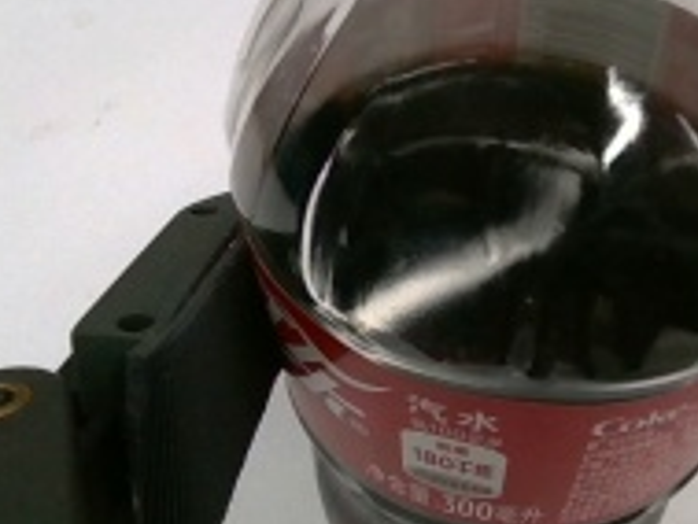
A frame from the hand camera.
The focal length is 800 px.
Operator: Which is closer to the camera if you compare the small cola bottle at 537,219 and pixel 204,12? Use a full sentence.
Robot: Between the small cola bottle at 537,219 and pixel 204,12, the lens is nearest to the small cola bottle at 537,219.
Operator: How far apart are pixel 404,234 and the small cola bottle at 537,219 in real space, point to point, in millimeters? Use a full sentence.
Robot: The vector from pixel 404,234 to the small cola bottle at 537,219 has a length of 11 millimeters.
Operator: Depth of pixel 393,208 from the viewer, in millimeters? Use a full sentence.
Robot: Relative to the camera, pixel 393,208 sits at a depth of 65 millimeters.
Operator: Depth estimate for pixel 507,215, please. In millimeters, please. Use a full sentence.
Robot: Pixel 507,215 sits 61 millimeters from the camera.
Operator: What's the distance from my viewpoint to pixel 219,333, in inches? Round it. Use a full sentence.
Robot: Pixel 219,333 lies at roughly 3 inches from the camera.
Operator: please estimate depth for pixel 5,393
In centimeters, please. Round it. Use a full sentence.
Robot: The z-distance from the camera to pixel 5,393 is 8 centimeters.
